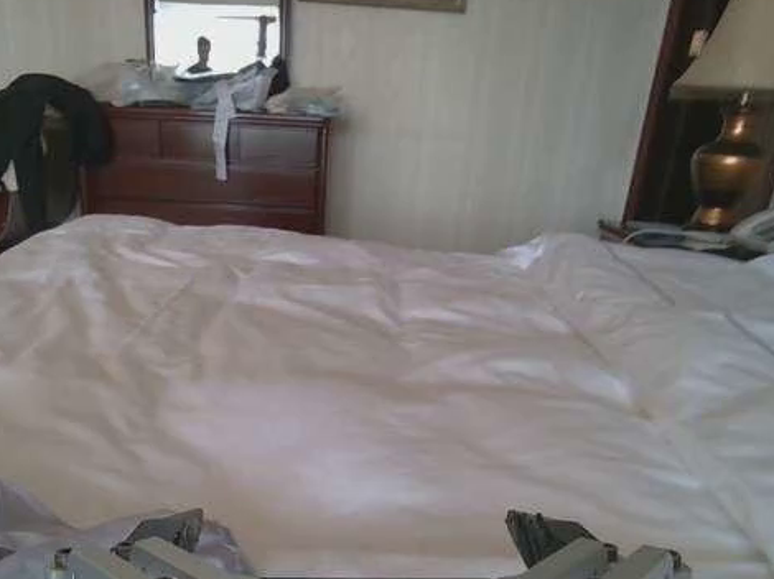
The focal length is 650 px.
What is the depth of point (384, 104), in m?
3.29
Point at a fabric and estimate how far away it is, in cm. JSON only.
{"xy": [356, 402], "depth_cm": 69.7}
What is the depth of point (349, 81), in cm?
325.5
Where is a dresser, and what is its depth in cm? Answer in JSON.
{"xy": [158, 176], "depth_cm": 300.2}
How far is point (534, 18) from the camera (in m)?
3.11
